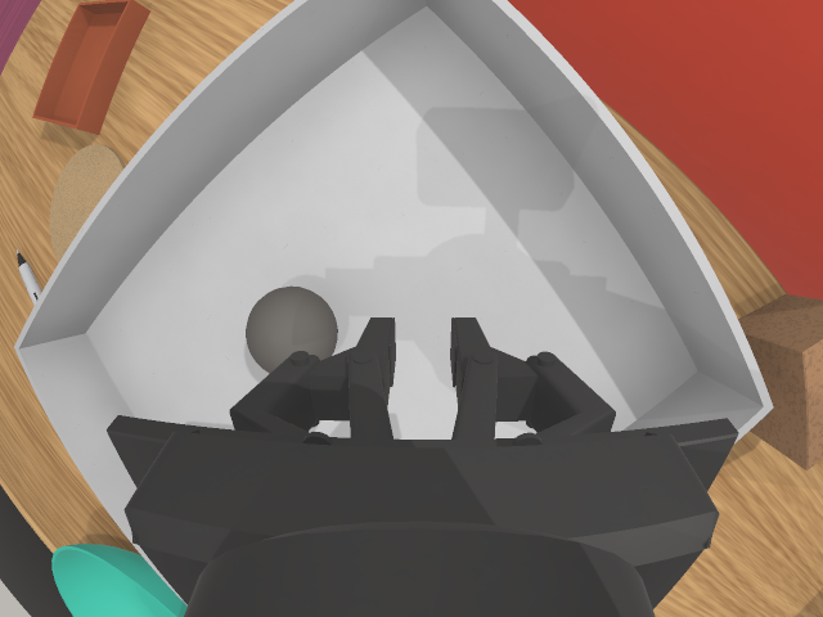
wrist frame vert delta from the gripper axis to the coaster near (81, 192): 0.039 m up
the coaster near (81, 192) observed depth: 0.222 m
the ball near (289, 327) sideways correction: 0.054 m to the left
the box near (790, 374) position wrt fingertips: 0.159 m to the right, then 0.020 m down, then 0.000 m back
closer_to_gripper the bin near (383, 217) or the tray near (84, 62): The bin
up-down alignment to pixel (189, 420), tool frame: 0.099 m down
